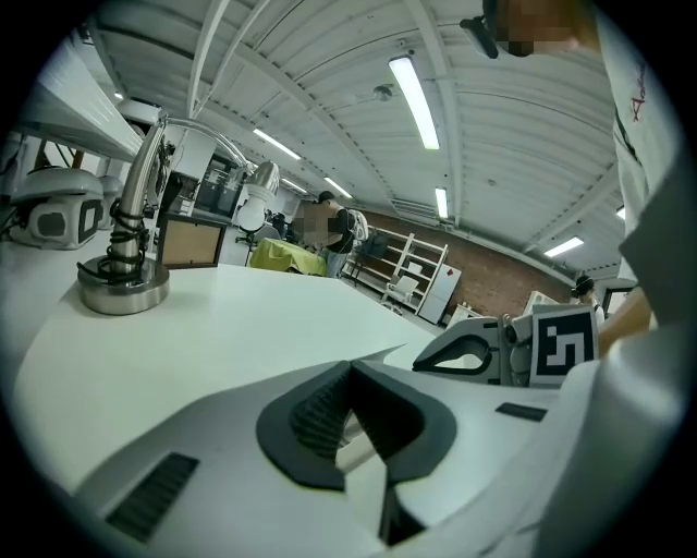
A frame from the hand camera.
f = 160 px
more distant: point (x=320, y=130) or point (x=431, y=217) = Point (x=431, y=217).
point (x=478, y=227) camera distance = 3.61 m.
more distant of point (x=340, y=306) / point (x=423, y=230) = Point (x=423, y=230).
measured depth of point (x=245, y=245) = 3.92 m.
